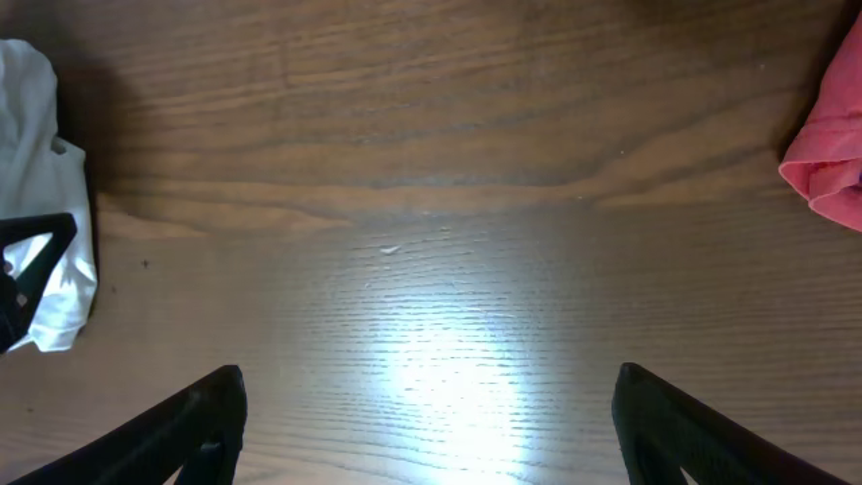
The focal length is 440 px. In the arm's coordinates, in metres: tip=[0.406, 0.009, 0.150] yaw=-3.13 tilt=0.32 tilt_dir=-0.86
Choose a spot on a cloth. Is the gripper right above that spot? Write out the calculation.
Cloth: pixel (43, 186)
Going straight down, the gripper lands at: (488, 252)
Offset right in the image: about -0.276 m
Offset up in the image: about 0.035 m
Image right, in the arm's axes = (cos(yaw), sin(yaw)) = (cos(-3.13), sin(-3.13)) = (-1.000, -0.012)
Image up, in the arm's axes = (-sin(yaw), cos(yaw)) = (0.012, -1.000)
Move = offset right * image right + offset up * image up = -0.276 * (-1.000, -0.012) + 0.035 * (0.012, -1.000) = (0.276, -0.032) m
Goal = tip + move = (0.406, 0.009) + (0.276, -0.032) = (0.682, -0.023) m
Distance to move = sqrt(0.276^2 + (-0.032)^2) = 0.278 m
Lined up (within 0.02 m)? 0.278 >= 0.02, so no
